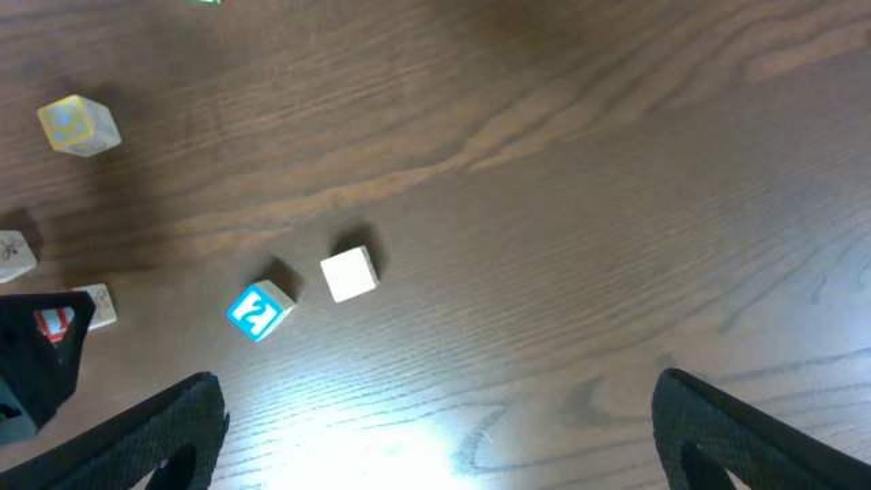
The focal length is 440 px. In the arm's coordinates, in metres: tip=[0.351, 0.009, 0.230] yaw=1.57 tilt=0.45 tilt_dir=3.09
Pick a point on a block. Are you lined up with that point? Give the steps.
Block: at (76, 120)
Spot straight below the gripper: (426, 295)
Gap right in the picture ≈ -0.238 m
Gap up in the picture ≈ 0.122 m
Picture right, in the arm's axes = (cos(yaw), sin(yaw)) = (cos(1.57), sin(1.57)) = (0.001, 1.000)
Picture up, in the arm's axes = (-sin(yaw), cos(yaw)) = (-1.000, 0.001)
Move = gap right × picture right + gap up × picture up = -0.238 × (0.001, 1.000) + 0.122 × (-1.000, 0.001) = (-0.122, -0.238) m
Target = tip + move = (0.351, 0.009) + (-0.122, -0.238) = (0.229, -0.229) m
Length of the move = √((-0.122)² + (-0.238)²) = 0.267 m
Lined up (within 0.02 m)? 0.267 ≥ 0.02, so no
